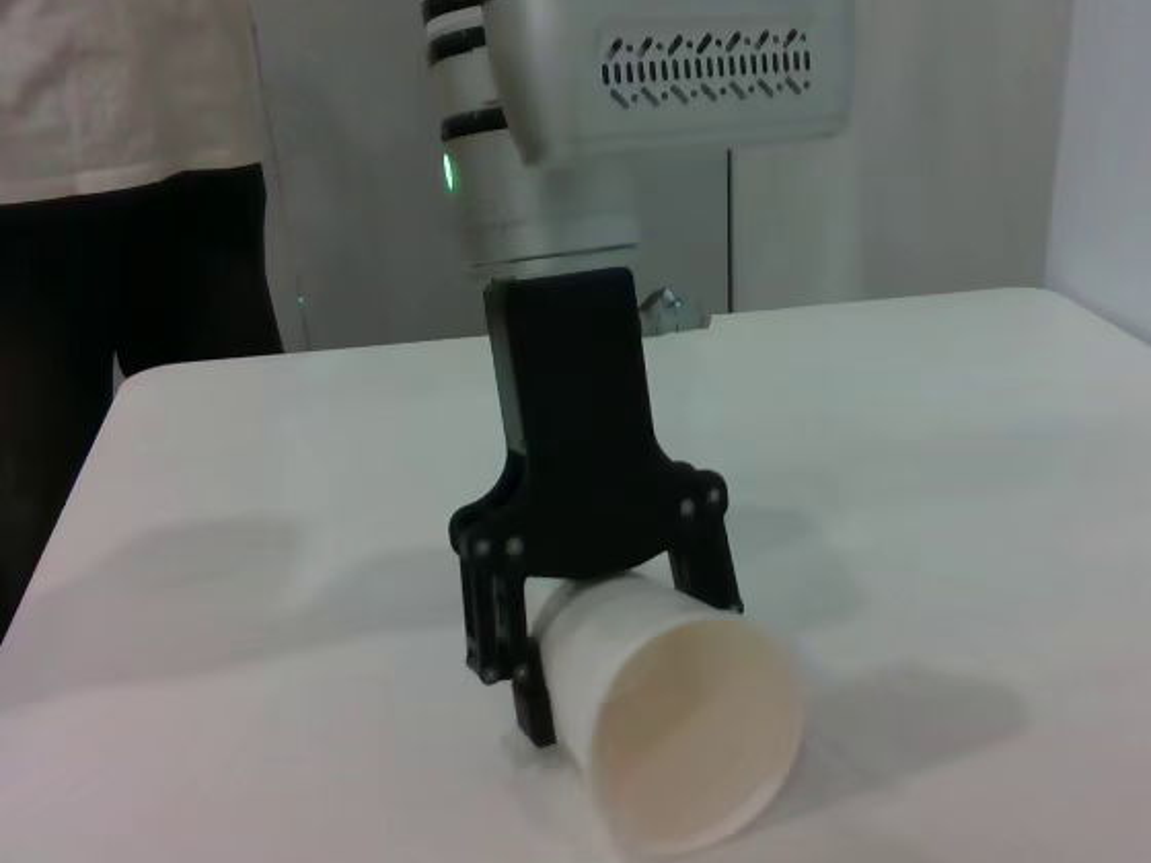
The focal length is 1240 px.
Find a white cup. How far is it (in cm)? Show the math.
Location: (679, 709)
Endpoints: (651, 581), (704, 845)
Apparent span = sqrt((704 - 651)^2 + (845 - 581)^2) = 269 px
Physical span: about 8.1 cm
Depth = focal length * physical span / apparent span = 1240 * 8.1 / 269 = 37.3 cm
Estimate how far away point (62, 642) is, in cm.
47.8
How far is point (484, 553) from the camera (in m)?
0.36
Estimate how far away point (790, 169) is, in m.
1.70
